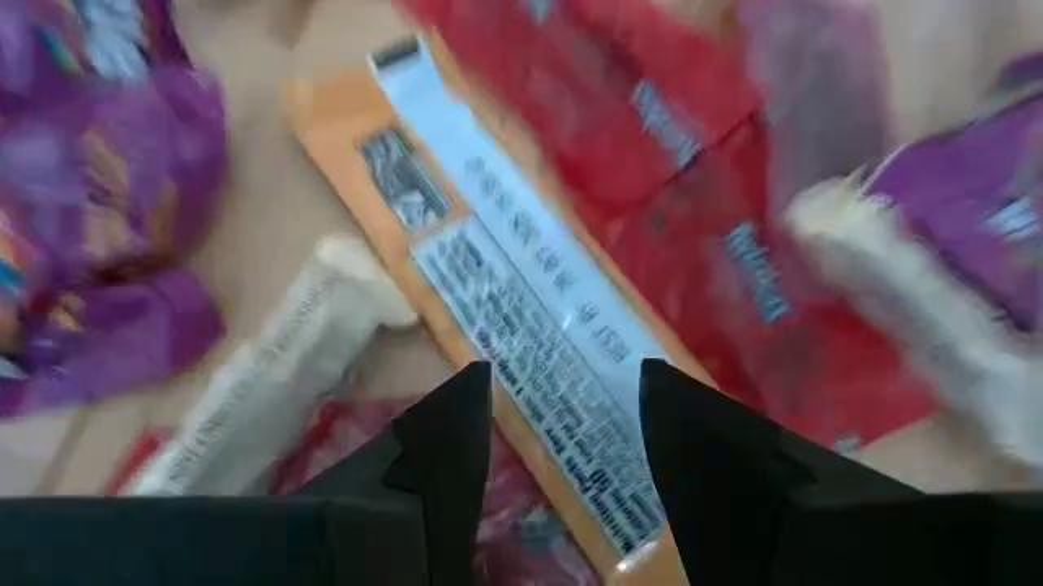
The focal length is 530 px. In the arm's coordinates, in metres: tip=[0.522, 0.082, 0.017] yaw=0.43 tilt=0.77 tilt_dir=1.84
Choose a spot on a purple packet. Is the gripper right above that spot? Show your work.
Purple packet: at (121, 334)
Where the gripper would land: (565, 388)
Error right in the picture ~ -0.087 m
Error up in the picture ~ 0.006 m
Picture right, in the arm's axes = (cos(yaw), sin(yaw)) = (cos(0.43), sin(0.43)) = (0.909, 0.417)
Picture up, in the arm's axes = (-sin(yaw), cos(yaw)) = (-0.417, 0.909)
Move = error right * picture right + error up * picture up = -0.087 * (0.909, 0.417) + 0.006 * (-0.417, 0.909) = (-0.082, -0.031) m
New position = tip + move = (0.522, 0.082) + (-0.082, -0.031) = (0.440, 0.051) m
Distance to move = sqrt((-0.082)**2 + (-0.031)**2) = 0.088 m
Lined up (within 0.02 m)? 0.088 >= 0.02, so no
